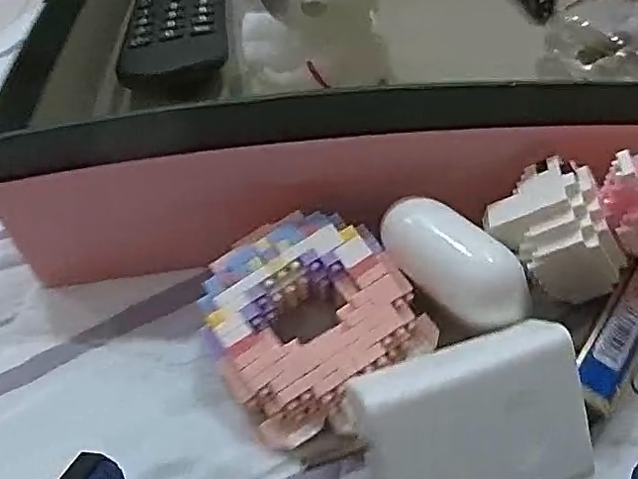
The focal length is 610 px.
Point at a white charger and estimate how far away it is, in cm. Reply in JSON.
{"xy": [472, 433], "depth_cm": 12.5}
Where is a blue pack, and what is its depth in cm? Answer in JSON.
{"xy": [635, 330], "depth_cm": 15.2}
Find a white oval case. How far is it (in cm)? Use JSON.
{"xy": [454, 265], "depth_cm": 14.4}
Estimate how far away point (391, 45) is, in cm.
24.4
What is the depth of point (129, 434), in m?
0.147
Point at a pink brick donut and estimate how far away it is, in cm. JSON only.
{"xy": [304, 325], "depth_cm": 15.1}
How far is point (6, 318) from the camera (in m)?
0.165
